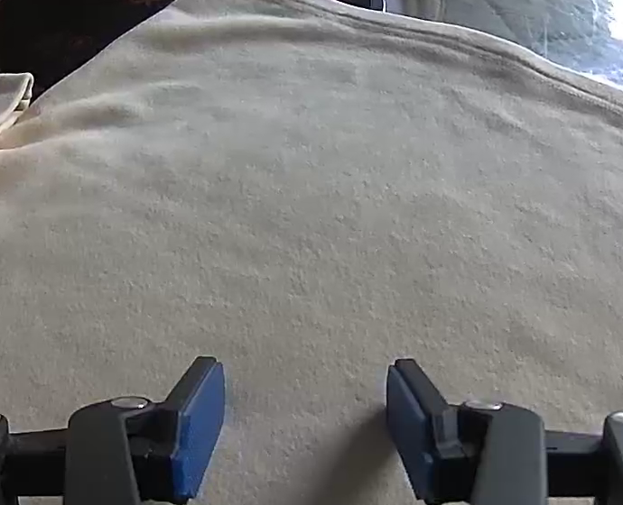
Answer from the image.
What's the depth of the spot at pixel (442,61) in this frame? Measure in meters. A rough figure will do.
0.27
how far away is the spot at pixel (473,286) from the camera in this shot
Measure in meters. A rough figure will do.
0.19
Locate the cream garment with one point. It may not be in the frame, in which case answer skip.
(303,201)
